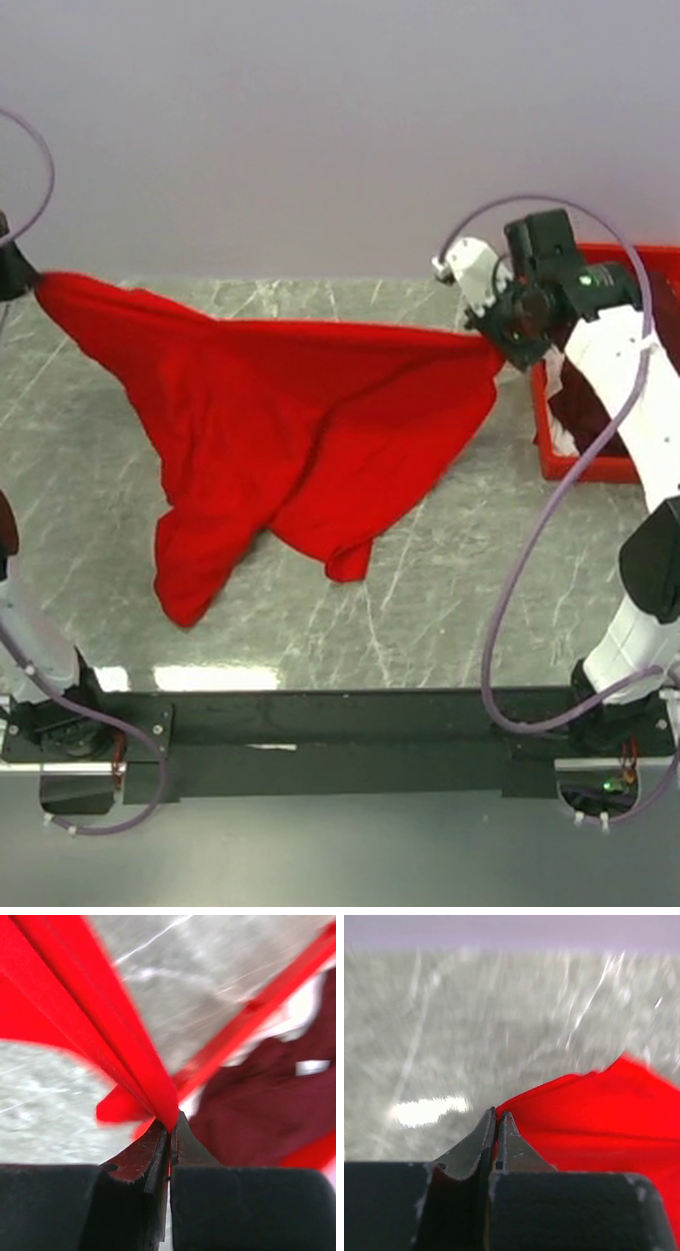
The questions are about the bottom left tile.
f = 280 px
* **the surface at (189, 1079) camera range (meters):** 0.30
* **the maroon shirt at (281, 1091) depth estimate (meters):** 0.34
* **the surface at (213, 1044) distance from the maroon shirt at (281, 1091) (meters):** 0.11
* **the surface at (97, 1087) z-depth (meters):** 0.35
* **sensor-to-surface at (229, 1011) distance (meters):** 0.36
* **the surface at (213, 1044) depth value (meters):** 0.35
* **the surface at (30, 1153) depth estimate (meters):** 0.36
